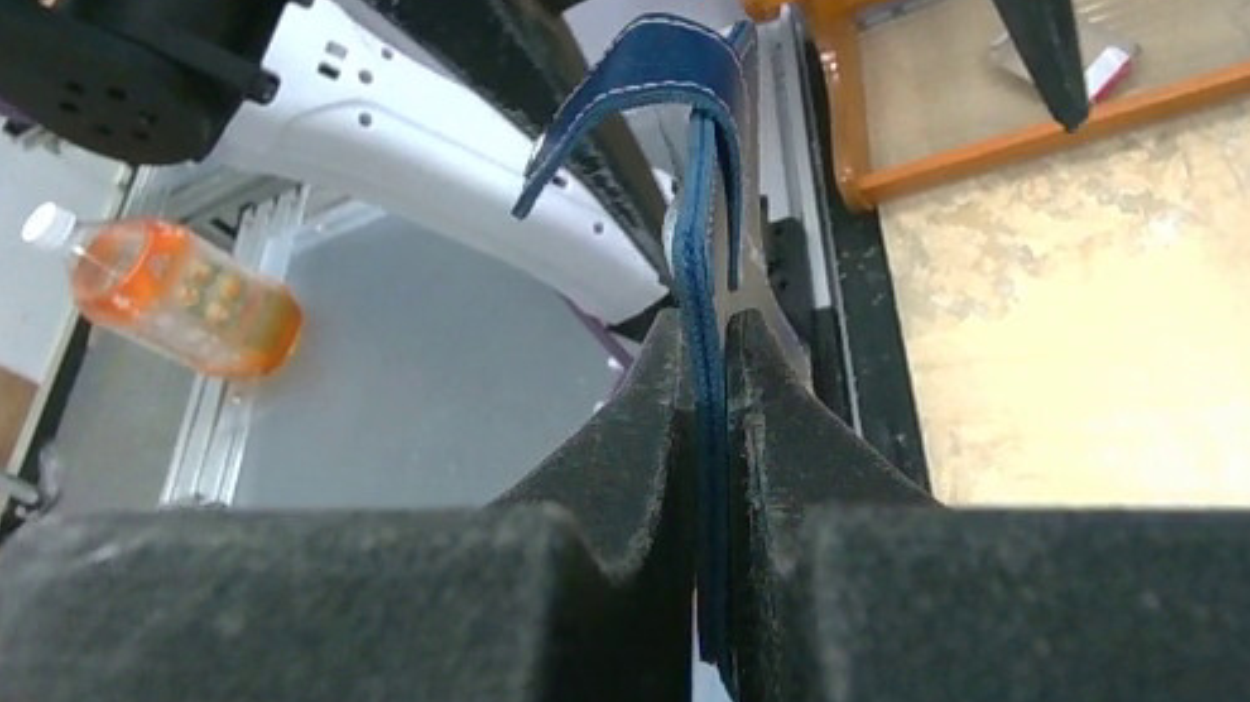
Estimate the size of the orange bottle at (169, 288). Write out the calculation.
Real size ≈ 20.9 cm
Edge pixels: (26, 222), (292, 345)
Apparent size = √((292 − 26)² + (345 − 222)²) = 293 px
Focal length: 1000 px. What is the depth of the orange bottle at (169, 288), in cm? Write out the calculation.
Distance = focal length × real size / apparent size = 1000 × 20.9 / 293 = 71.3 cm
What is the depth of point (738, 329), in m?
0.131
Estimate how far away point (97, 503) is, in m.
2.291
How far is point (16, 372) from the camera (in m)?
2.553
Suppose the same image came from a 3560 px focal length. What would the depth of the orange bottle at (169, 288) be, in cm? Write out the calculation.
Distance = focal length × real size / apparent size = 3560 × 20.9 / 293 = 253.9 cm
